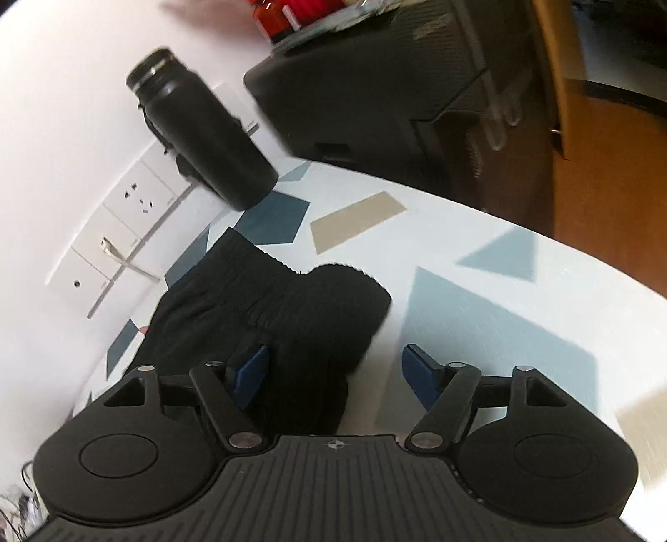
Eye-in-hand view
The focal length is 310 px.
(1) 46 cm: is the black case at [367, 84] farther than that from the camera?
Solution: no
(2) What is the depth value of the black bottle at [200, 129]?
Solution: 31.2 cm
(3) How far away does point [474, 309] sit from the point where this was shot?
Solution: 16.5 cm
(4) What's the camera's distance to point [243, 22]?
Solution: 34.4 cm
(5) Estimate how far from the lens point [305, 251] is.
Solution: 27.5 cm
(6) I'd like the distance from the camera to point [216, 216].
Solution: 44.1 cm
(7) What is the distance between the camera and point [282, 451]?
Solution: 5.4 cm
